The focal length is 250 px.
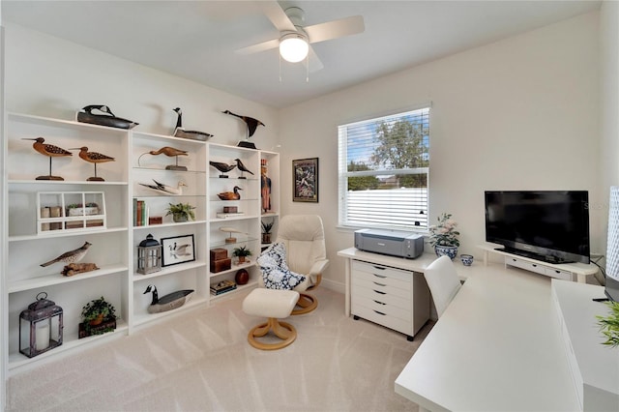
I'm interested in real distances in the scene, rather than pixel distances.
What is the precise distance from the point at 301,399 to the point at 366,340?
0.86m

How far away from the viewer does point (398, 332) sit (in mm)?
2400

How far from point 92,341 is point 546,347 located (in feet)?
10.4

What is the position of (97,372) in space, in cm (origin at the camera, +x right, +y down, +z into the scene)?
(-160, 126, 191)

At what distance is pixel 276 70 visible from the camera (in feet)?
9.01

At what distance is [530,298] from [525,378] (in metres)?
0.90

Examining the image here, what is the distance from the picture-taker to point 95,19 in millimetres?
1961

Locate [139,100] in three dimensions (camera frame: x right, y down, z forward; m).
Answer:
(-1.79, -1.12, 2.67)

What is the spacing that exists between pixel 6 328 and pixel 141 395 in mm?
913

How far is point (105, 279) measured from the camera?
2.49 metres

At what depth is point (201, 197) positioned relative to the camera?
3033 mm

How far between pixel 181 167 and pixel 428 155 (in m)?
2.72

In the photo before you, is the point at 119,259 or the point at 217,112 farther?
the point at 217,112

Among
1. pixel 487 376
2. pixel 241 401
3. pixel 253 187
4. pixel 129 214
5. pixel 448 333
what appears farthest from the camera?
pixel 253 187

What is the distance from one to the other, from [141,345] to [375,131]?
3.25m

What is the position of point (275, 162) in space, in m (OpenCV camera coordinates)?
(-0.52, -0.65, 3.81)

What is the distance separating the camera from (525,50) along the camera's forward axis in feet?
6.90

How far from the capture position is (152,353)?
213cm

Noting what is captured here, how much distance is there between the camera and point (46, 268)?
2.18 meters

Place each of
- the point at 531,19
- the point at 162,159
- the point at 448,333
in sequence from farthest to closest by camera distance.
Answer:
the point at 162,159 > the point at 531,19 > the point at 448,333

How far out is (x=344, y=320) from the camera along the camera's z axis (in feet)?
8.67

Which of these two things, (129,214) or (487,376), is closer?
(487,376)

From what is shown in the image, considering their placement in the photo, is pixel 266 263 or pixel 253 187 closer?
pixel 266 263
